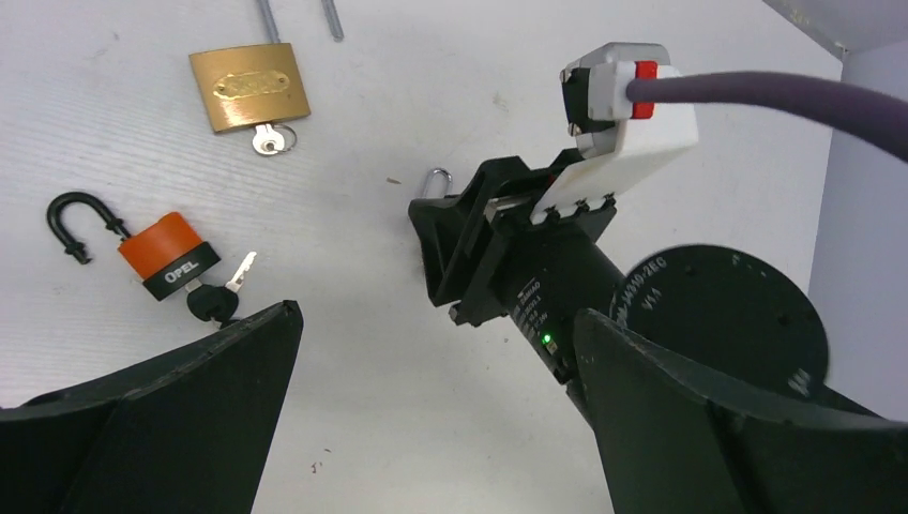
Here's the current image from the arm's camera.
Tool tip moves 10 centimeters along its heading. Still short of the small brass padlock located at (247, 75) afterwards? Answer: yes
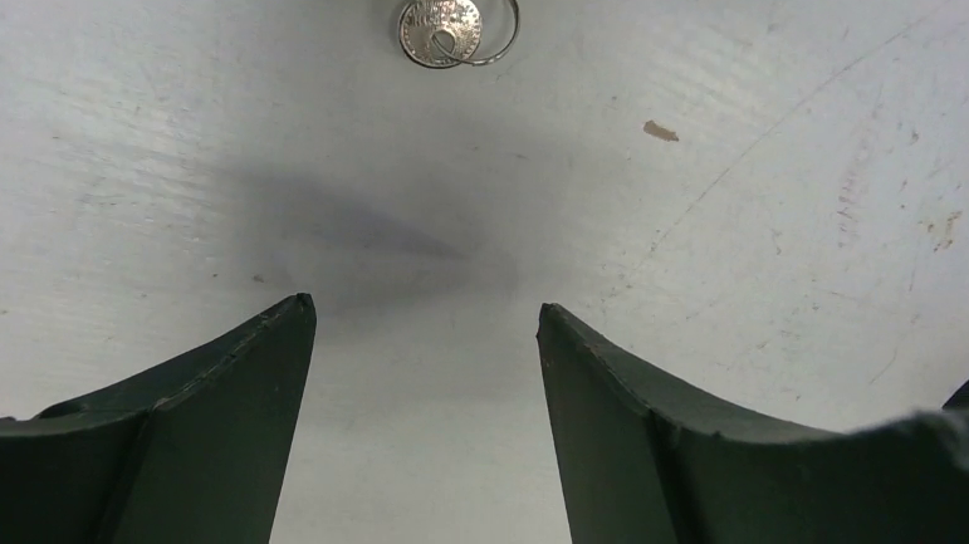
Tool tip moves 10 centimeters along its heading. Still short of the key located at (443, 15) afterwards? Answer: no
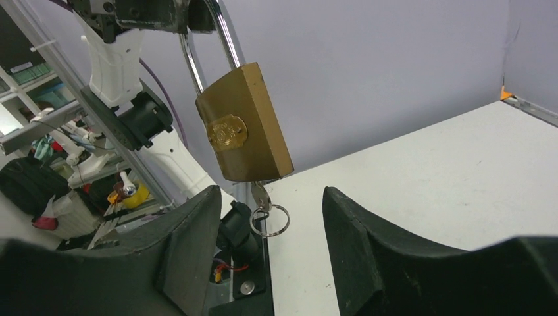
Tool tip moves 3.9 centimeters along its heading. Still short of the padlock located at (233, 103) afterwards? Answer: no
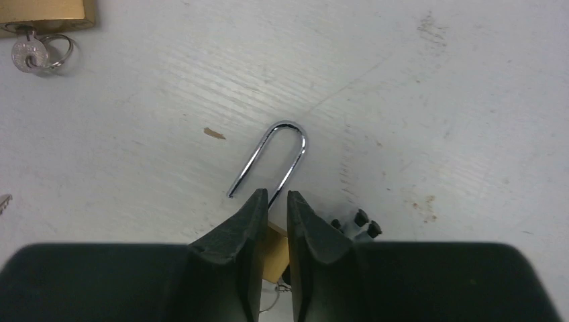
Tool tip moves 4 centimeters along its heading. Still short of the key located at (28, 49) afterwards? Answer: yes
